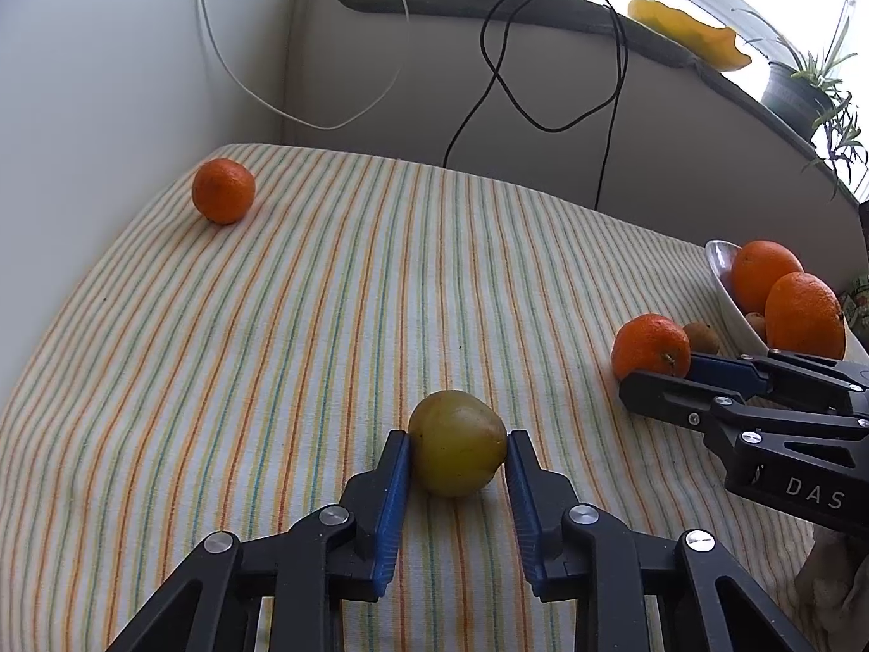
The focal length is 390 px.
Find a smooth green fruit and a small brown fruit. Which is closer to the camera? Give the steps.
Smooth green fruit: pixel (457, 436), depth: about 10.9 cm
Small brown fruit: pixel (704, 339), depth: about 18.3 cm
Compare the depths: 10.9 < 18.3
Closer to the camera: smooth green fruit
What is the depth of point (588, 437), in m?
0.150
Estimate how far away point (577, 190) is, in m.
0.477
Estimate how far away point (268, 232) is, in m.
0.183
